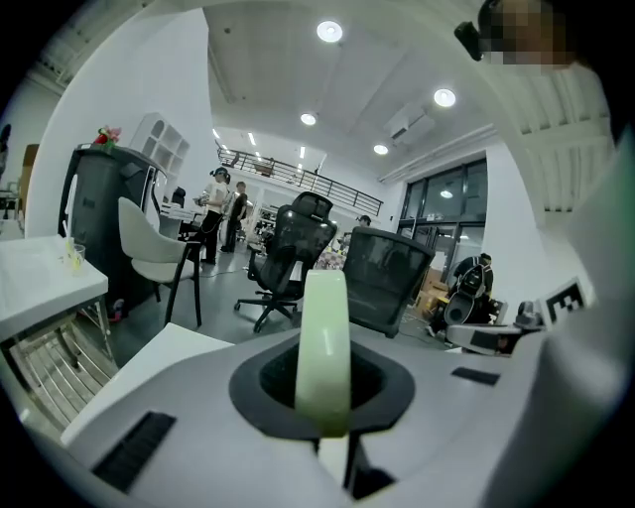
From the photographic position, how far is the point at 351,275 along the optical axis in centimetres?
93.1

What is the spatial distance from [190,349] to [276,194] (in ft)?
20.753

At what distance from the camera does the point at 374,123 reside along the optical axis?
407.3 cm

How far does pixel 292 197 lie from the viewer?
591.9cm

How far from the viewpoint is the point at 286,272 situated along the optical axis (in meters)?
1.121

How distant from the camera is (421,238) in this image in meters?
4.502

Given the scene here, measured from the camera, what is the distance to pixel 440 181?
4.076m

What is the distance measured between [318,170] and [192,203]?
5.096m

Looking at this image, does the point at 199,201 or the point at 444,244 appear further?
the point at 444,244

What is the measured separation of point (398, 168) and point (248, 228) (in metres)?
6.405

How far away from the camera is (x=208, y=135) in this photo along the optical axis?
7.867 feet

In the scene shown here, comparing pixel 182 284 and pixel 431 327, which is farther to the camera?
pixel 431 327

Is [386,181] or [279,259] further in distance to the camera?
[386,181]

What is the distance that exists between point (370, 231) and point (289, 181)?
610.0cm

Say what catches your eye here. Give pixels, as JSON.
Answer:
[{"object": "pale slotted soap dish", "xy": [324, 338]}]

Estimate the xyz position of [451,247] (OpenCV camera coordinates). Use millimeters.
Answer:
(3793, -201, 3334)

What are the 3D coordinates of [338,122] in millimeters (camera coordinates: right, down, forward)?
(858, -4926, 4477)

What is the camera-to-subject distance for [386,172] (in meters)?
6.140
